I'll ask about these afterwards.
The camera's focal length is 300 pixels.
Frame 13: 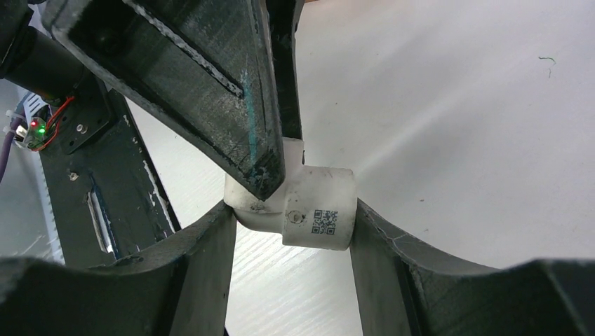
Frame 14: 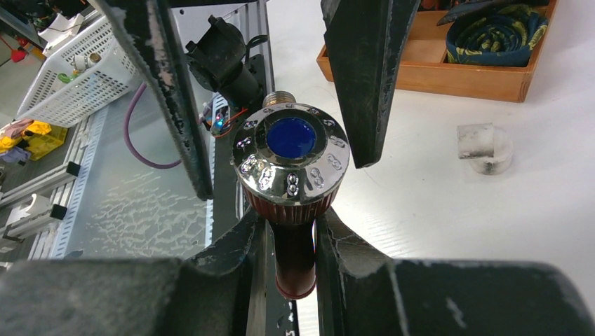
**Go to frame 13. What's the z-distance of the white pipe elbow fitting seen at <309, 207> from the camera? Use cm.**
12.2

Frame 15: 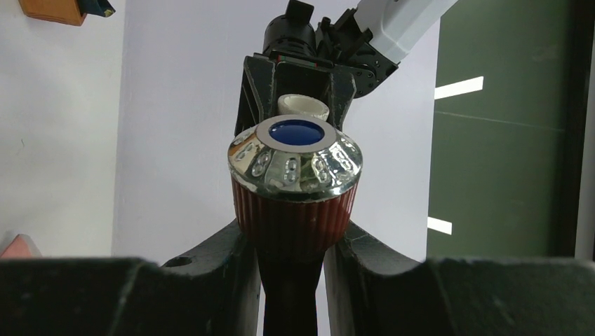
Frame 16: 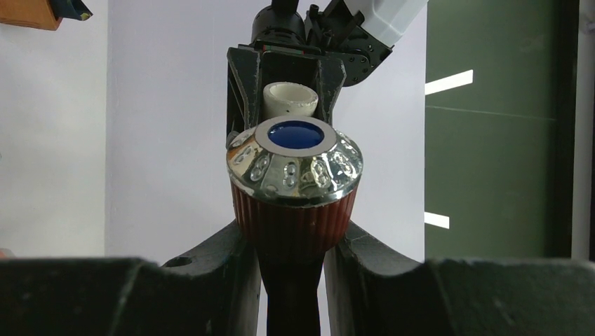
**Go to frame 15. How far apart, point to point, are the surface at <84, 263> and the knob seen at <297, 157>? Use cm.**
5.1

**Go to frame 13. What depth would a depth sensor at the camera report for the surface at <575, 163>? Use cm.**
19.0

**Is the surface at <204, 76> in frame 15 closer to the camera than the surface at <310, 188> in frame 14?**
no

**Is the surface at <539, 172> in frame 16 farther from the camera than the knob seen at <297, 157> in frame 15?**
yes

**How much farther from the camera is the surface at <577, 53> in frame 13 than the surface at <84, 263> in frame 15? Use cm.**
17.5

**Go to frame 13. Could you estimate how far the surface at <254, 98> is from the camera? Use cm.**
9.8

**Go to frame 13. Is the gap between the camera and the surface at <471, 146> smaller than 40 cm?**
yes

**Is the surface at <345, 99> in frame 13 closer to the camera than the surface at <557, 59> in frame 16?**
yes

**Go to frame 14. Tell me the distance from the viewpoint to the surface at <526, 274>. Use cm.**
3.3

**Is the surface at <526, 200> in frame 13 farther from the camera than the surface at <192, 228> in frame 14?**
no

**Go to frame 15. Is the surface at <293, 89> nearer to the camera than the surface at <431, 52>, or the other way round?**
surface at <293, 89>

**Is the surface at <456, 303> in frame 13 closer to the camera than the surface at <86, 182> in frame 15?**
yes

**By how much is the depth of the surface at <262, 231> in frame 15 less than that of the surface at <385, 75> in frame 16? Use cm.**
82.4

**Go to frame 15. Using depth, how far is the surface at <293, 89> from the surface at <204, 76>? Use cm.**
61.5

